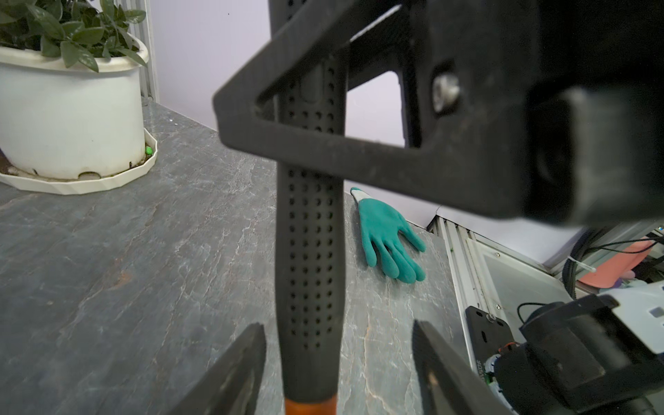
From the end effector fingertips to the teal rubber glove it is 0.331 metres.
